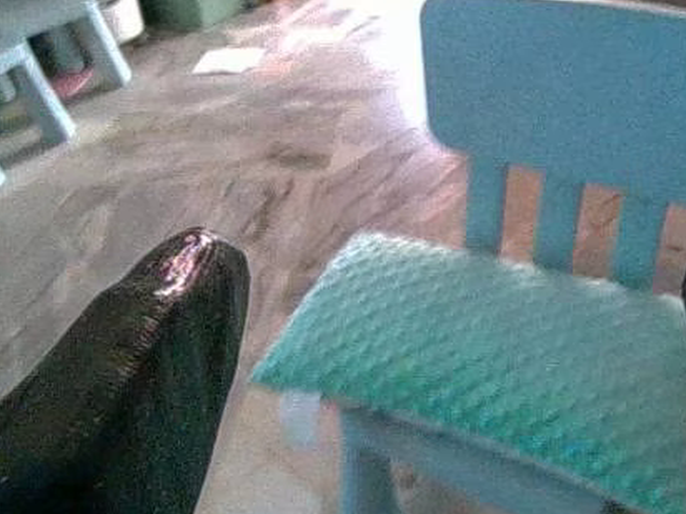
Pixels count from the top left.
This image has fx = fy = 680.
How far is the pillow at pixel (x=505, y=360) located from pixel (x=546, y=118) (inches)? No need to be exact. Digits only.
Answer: 10
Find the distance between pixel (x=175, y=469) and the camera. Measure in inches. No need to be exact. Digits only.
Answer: 3
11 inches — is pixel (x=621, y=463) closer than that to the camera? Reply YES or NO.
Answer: NO
